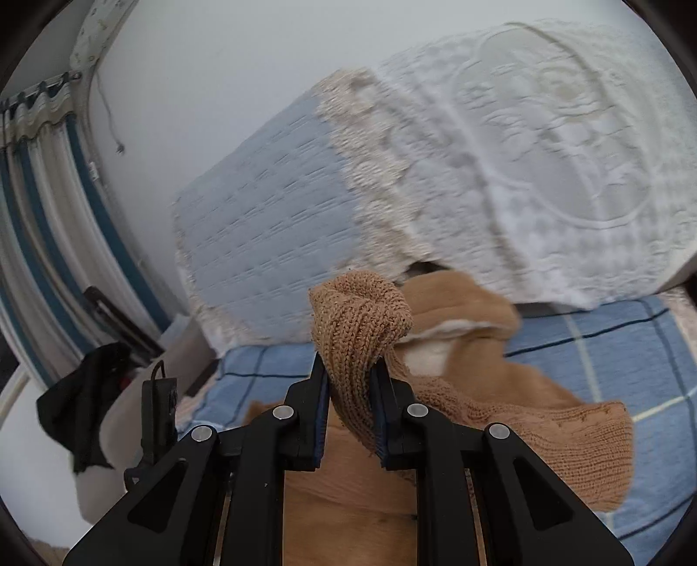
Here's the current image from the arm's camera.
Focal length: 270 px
Prompt: Which is farther from the spot the photo was taken from, the spot at x=384, y=438 or the ribbed sleeve cuff seen at x=362, y=314?
A. the spot at x=384, y=438
B. the ribbed sleeve cuff seen at x=362, y=314
Response: B. the ribbed sleeve cuff seen at x=362, y=314

Prompt: how far the spot at x=143, y=249 from the ribbed sleeve cuff seen at x=362, y=314
A. 157.4 centimeters
B. 72.8 centimeters
C. 340.5 centimeters
Response: A. 157.4 centimeters

Prompt: In terms of depth, which comes first from the camera: the spot at x=366, y=144 or the spot at x=119, y=273?
A. the spot at x=366, y=144
B. the spot at x=119, y=273
Response: A. the spot at x=366, y=144

